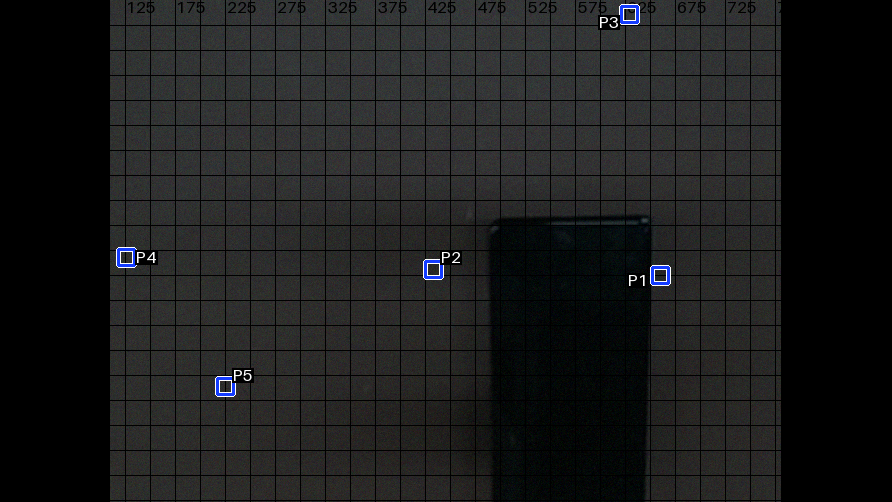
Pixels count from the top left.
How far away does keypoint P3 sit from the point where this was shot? approx. 37.2 centimetres
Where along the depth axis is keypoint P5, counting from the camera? approx. 40.0 centimetres
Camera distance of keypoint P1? approx. 38.7 centimetres
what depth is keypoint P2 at approx. 39.0 centimetres
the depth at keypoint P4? approx. 39.2 centimetres
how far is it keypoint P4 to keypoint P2 approx. 13.7 centimetres
